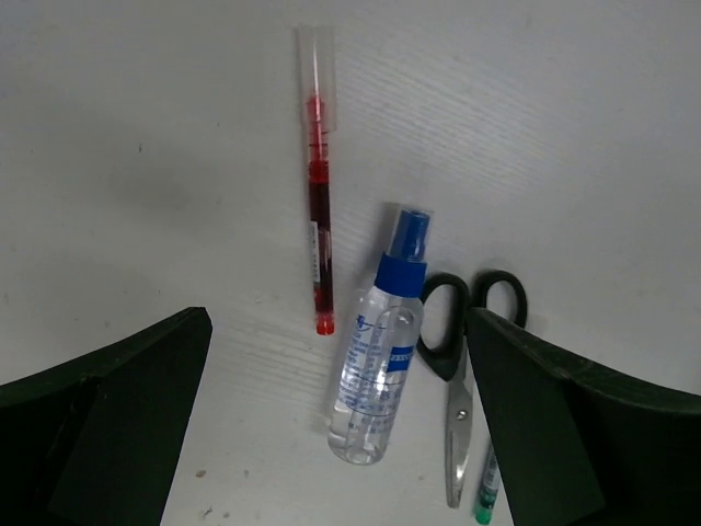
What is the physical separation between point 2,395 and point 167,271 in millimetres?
129

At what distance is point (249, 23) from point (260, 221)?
0.275ft

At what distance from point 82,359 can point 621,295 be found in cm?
26.1

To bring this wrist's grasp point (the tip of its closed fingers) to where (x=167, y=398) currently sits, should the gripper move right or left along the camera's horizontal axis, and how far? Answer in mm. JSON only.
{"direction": "left", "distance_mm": 45}

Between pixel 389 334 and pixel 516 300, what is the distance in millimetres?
80

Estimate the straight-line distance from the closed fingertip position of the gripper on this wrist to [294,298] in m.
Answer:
0.069

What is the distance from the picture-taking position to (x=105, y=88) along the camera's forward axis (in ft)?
0.578

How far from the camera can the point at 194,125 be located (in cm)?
18.5

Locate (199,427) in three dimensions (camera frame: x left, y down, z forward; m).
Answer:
(0.082, 0.084, 0.227)

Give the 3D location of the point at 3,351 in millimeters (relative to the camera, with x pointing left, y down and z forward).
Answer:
(165, 39, 200)

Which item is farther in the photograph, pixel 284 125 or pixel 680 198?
pixel 680 198

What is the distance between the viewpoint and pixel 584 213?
22.6cm

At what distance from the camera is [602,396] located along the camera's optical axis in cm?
7.2

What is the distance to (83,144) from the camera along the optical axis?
18.1 cm

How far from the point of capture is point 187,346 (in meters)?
0.131

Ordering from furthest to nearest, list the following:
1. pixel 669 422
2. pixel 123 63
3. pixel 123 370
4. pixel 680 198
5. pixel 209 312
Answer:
pixel 680 198 > pixel 209 312 > pixel 123 63 > pixel 123 370 > pixel 669 422

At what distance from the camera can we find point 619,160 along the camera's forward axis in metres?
0.220

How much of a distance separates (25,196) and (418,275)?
176 mm

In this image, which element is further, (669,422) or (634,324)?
(634,324)

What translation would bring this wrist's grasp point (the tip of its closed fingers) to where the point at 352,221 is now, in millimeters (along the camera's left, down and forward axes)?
(-5, -39, 59)

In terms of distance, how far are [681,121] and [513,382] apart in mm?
200

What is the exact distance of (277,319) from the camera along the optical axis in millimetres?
216

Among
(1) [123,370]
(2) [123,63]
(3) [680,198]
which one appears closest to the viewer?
(1) [123,370]

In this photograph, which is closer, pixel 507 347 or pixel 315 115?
pixel 507 347

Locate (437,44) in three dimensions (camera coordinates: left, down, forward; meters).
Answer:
(-0.038, -0.101, 0.191)

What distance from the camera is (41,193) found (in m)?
0.183

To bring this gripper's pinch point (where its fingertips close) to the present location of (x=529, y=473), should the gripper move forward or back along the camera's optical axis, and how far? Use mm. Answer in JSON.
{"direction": "back", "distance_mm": 51}
